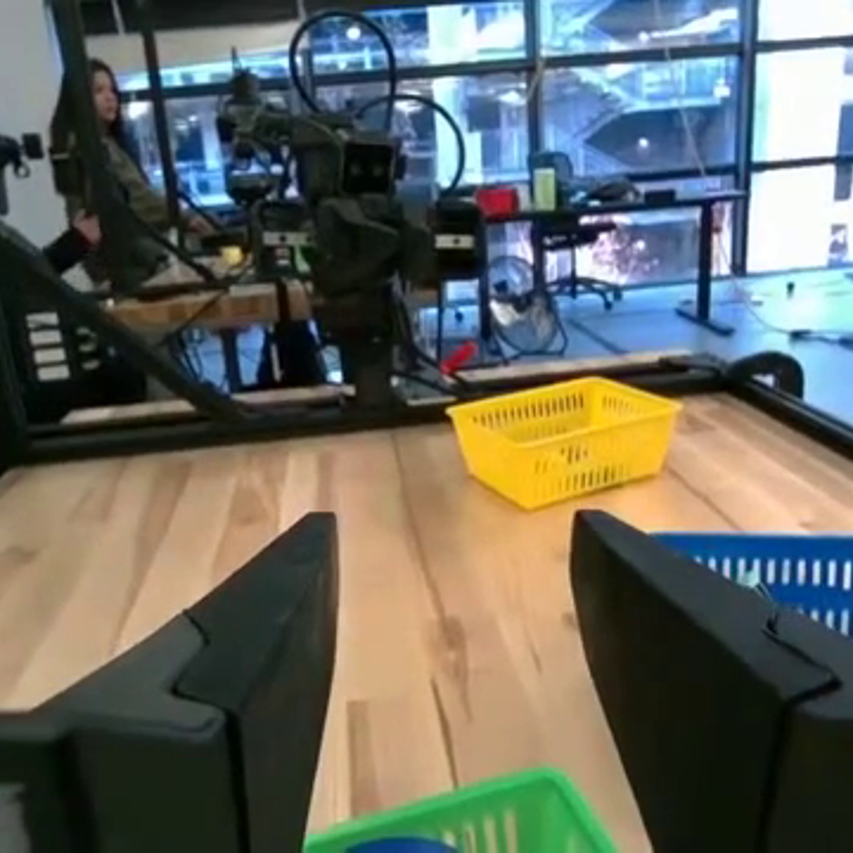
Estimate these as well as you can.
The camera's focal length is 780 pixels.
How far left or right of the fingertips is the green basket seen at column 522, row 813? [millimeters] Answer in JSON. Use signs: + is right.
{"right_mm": 29}
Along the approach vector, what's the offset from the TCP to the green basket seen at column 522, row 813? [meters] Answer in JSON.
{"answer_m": 0.091}
